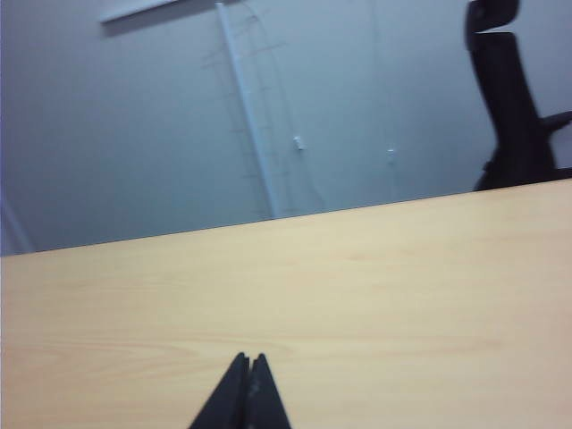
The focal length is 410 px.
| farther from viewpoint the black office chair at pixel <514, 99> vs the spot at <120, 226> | The spot at <120, 226>. |
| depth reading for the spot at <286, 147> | 2.0 metres. |
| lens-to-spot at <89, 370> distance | 0.5 metres. |
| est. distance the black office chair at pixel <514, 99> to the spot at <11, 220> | 2.5 metres. |
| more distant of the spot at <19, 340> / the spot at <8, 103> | The spot at <8, 103>. |
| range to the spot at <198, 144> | 2.0 metres. |
